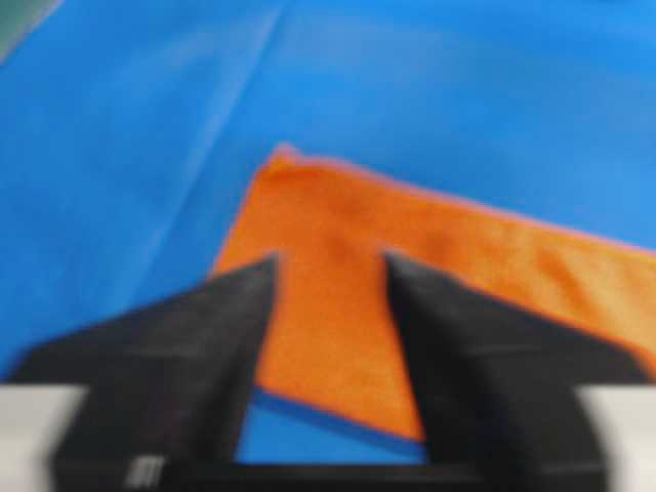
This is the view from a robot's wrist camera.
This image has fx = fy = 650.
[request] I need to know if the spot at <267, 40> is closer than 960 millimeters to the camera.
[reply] Yes.
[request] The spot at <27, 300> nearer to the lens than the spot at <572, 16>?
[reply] Yes.
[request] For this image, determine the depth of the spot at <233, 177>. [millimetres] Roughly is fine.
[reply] Around 380 millimeters.
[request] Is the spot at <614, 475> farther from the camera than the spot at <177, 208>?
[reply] No.
